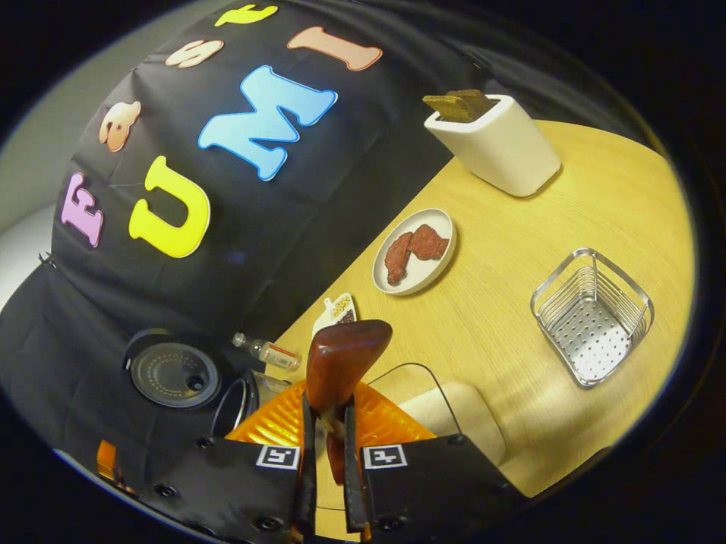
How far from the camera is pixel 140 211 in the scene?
0.540 meters

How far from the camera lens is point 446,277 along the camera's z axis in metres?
0.397

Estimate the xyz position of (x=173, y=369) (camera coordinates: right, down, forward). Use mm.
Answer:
(-380, 232, 345)

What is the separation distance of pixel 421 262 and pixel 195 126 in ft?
2.600

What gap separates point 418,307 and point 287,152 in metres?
0.585

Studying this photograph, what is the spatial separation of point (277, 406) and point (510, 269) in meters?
0.333

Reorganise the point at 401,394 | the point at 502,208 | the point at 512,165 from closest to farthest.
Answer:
1. the point at 512,165
2. the point at 401,394
3. the point at 502,208

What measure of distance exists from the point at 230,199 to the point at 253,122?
28.5 centimetres

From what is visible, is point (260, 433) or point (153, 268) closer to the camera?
point (260, 433)

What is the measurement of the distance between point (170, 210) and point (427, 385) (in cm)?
86.7

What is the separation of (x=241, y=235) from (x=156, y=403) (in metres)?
0.597

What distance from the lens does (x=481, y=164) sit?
33.0 cm

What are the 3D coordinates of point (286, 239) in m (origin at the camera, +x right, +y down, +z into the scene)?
(-0.233, -0.115, 0.717)

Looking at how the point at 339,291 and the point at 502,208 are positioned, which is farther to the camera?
the point at 339,291

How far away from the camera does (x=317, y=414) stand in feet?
0.314

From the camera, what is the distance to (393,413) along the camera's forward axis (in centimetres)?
9.5

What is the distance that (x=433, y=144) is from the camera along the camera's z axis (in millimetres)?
655

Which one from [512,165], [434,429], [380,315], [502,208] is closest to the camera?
[434,429]

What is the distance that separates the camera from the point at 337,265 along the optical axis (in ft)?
2.598

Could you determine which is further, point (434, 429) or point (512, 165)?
point (512, 165)

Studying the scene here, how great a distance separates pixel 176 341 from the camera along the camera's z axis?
1.140 feet

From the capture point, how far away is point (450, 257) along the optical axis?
390mm

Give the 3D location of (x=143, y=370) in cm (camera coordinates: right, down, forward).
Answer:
(-42.4, 22.6, 29.1)
